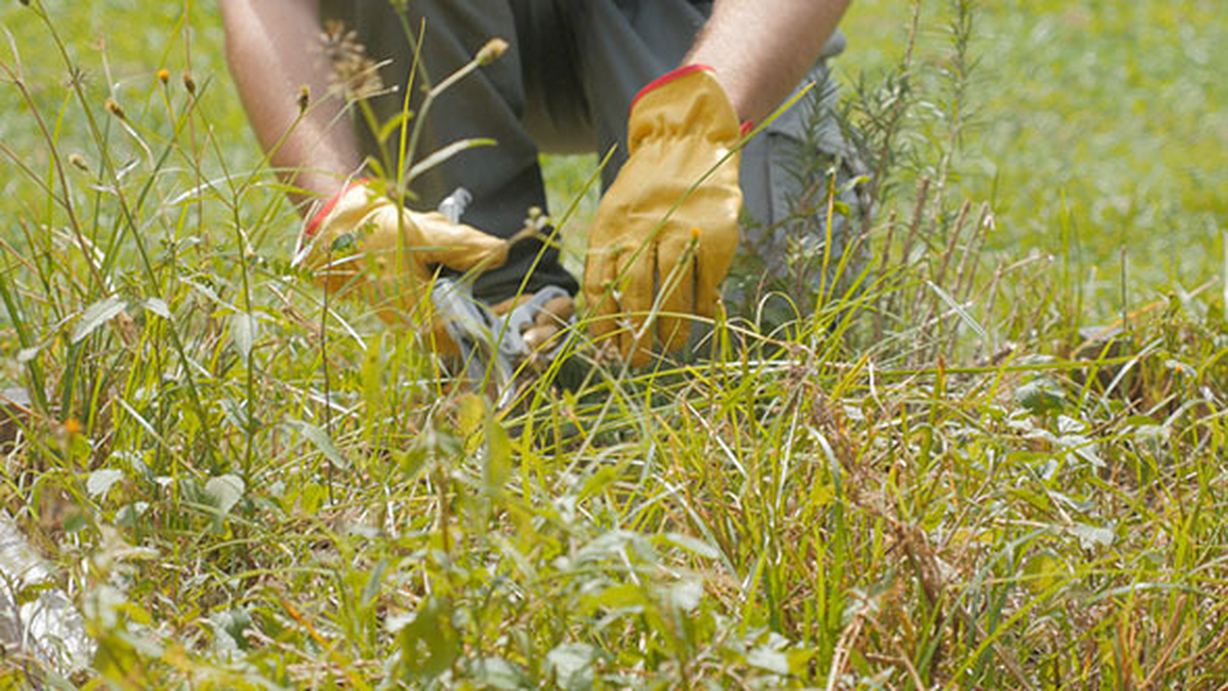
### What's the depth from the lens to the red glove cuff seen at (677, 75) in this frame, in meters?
1.330 meters.

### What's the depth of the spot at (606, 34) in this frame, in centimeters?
163.4 centimeters.

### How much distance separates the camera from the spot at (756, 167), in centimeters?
162.3 centimeters.

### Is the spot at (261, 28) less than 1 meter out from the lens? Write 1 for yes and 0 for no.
0

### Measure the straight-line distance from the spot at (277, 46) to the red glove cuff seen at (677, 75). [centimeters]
38.6 centimeters.

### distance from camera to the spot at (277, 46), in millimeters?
1529 millimeters.

